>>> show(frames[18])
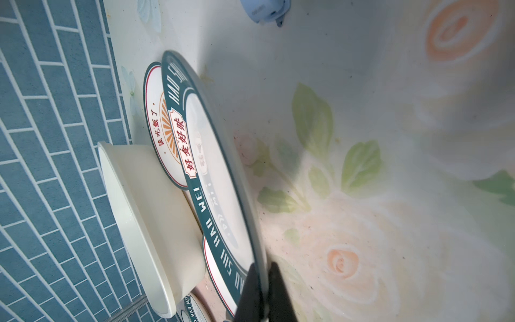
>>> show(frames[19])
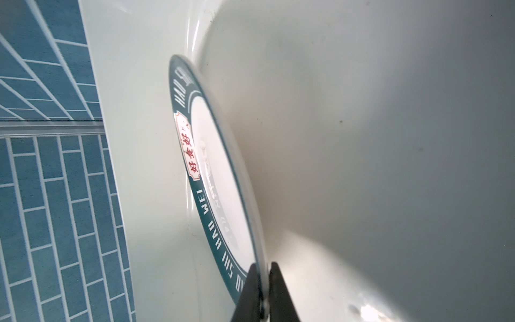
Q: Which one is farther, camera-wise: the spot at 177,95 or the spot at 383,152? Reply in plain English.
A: It's the spot at 177,95.
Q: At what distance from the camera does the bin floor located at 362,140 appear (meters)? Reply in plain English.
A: 0.066m from the camera.
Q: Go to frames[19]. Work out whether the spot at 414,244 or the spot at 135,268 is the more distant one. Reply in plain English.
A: Farther: the spot at 135,268
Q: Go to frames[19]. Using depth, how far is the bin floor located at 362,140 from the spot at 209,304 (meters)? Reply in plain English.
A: Just about 0.218m.
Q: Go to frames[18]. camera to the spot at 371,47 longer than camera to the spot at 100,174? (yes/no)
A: no
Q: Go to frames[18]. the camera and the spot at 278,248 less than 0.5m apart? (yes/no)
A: yes
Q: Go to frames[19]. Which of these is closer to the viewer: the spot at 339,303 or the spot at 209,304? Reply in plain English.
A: The spot at 339,303 is nearer the lens.
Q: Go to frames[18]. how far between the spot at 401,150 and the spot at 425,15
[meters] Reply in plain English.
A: Just about 0.061m.
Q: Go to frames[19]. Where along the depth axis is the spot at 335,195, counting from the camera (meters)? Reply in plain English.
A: Depth: 0.080m.
